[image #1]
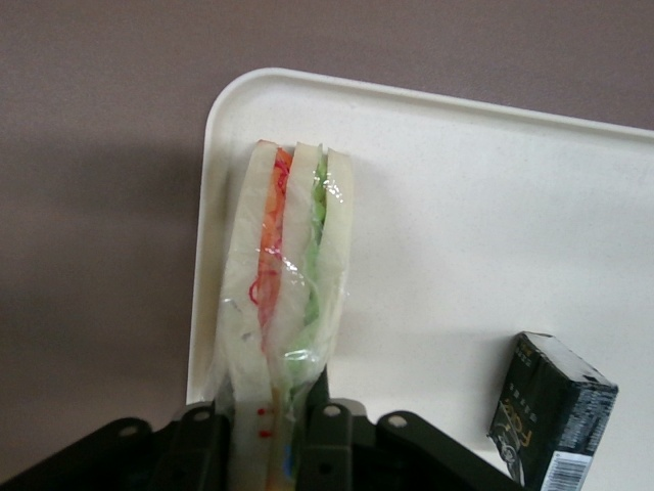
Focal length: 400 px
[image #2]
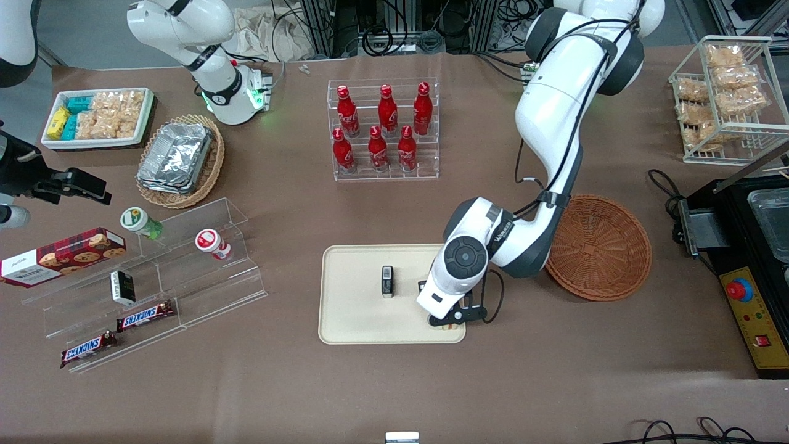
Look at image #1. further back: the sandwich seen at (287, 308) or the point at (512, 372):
The point at (512, 372)
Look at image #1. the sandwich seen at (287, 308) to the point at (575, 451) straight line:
15.4 cm
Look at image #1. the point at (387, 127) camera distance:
20.7 cm
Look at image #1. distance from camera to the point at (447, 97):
20.1 cm
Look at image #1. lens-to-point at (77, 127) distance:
20.5 cm
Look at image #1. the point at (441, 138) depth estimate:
20.9 cm
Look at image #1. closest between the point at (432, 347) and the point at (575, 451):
The point at (575, 451)
